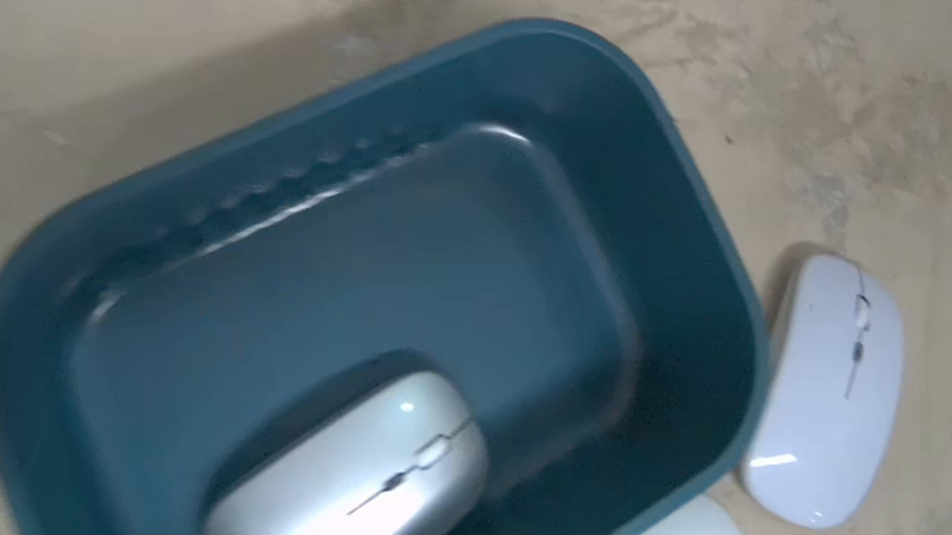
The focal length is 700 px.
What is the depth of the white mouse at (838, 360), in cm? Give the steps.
True size: about 11.1 cm
Opposite edges: (798, 523), (861, 270)
Size in pixels = sqrt((861 - 798)^2 + (523 - 270)^2) = 261 px
Depth = focal length * true size / size in pixels = 700 * 11.1 / 261 = 29.8 cm
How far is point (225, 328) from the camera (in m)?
0.268
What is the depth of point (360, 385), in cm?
27.4
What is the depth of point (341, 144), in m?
0.261
